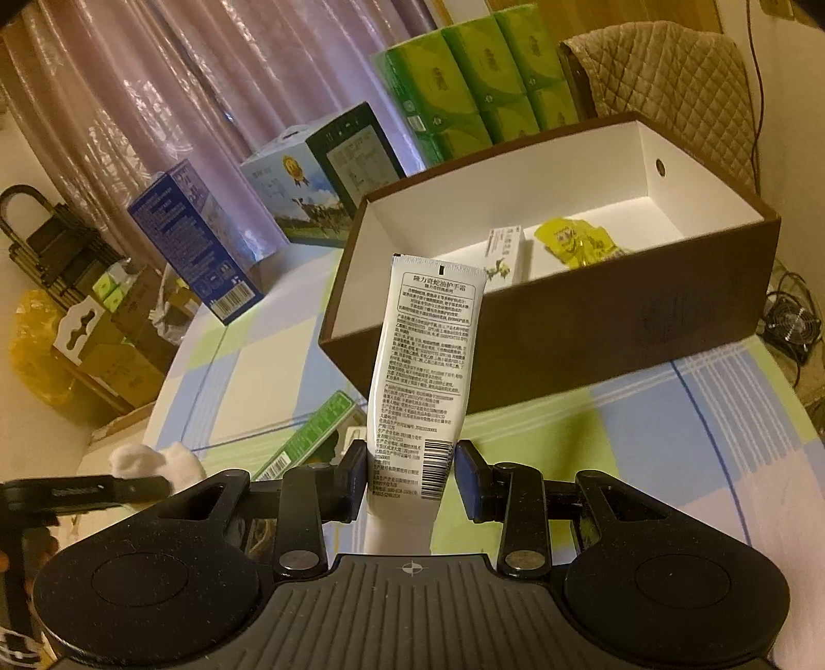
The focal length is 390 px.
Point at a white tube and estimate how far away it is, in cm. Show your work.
Pixel: (428, 371)
Edge pixels: (369, 398), (465, 415)
Span in the image = sqrt((465 - 369)^2 + (415 - 398)^2) = 97 px
Actual span: about 3.1 cm
Depth = focal length * actual span / span in the image = 390 * 3.1 / 97 = 12.5 cm
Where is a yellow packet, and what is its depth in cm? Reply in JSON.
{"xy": [572, 242], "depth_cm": 36.3}
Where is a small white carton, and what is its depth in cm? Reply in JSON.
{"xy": [508, 255], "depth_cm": 38.1}
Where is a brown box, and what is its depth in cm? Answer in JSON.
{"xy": [619, 330], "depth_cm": 23.5}
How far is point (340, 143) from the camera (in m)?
0.462
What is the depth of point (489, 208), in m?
0.419
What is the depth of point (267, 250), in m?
1.544
